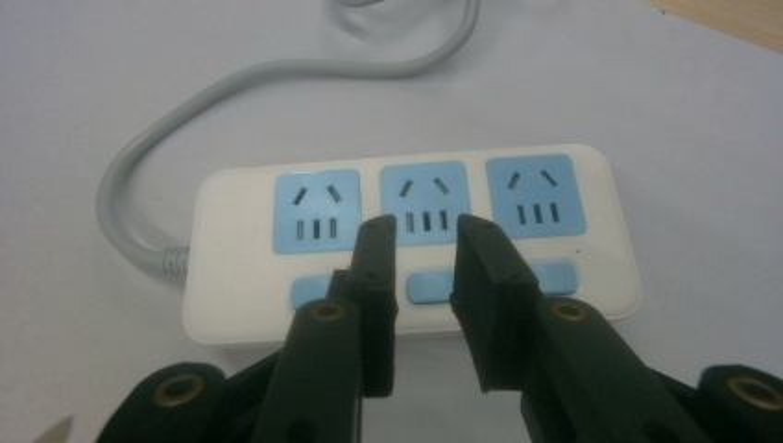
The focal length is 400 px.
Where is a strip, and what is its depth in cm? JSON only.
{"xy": [591, 268], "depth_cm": 14.3}
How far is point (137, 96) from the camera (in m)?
0.218
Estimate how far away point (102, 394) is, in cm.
16.5
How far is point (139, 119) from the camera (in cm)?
21.3
